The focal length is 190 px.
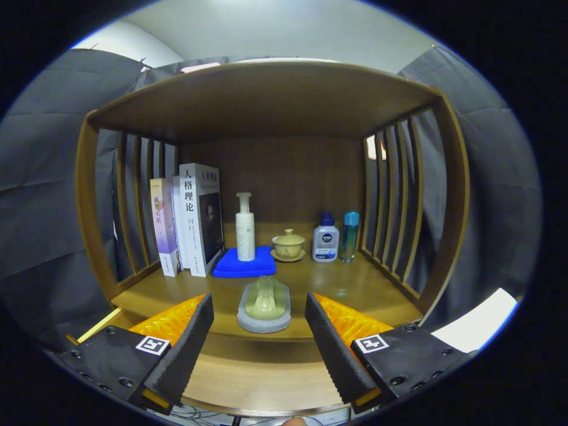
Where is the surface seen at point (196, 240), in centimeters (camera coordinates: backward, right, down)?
(-35.2, -17.1, 6.2)

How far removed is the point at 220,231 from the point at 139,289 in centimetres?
27.5

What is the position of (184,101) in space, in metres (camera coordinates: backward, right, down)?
(-0.229, -0.150, -0.209)

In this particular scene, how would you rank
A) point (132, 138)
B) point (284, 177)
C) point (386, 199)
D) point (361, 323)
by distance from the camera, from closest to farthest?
point (361, 323) < point (132, 138) < point (386, 199) < point (284, 177)

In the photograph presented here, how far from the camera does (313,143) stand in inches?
20.01

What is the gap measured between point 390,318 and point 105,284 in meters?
0.474

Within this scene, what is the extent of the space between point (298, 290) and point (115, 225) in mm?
870

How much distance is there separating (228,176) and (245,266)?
290 mm

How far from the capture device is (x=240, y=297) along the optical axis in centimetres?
29.7

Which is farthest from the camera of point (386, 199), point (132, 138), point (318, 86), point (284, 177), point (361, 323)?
point (284, 177)

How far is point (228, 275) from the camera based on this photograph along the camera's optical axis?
0.370 metres

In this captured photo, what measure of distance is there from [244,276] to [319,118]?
412mm

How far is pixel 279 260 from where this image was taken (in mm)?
471

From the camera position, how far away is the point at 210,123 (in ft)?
1.169

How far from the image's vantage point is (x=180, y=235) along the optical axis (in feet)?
1.178

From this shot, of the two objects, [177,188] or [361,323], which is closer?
[361,323]

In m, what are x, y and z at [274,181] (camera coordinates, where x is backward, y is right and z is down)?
(-0.525, -0.024, -0.099)

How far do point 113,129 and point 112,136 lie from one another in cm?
72.0

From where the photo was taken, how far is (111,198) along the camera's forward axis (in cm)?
63.1

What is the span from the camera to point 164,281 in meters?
0.322

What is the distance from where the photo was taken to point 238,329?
0.698ft

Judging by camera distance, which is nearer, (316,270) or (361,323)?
(361,323)

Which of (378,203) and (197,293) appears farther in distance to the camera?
(378,203)
